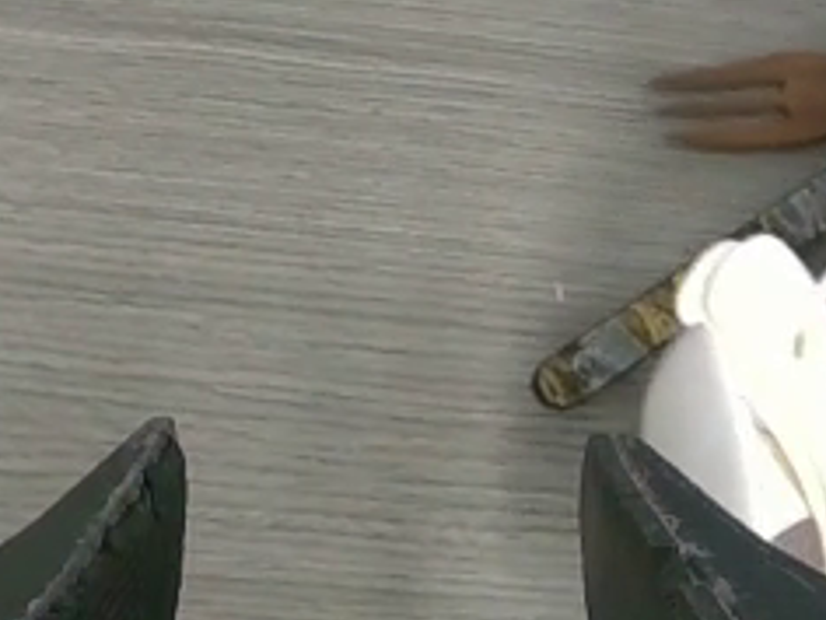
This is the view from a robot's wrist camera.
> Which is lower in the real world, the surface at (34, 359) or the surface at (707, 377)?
The surface at (34, 359).
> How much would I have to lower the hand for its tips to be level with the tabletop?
152 mm.
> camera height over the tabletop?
301 mm.
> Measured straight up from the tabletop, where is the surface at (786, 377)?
95 mm.
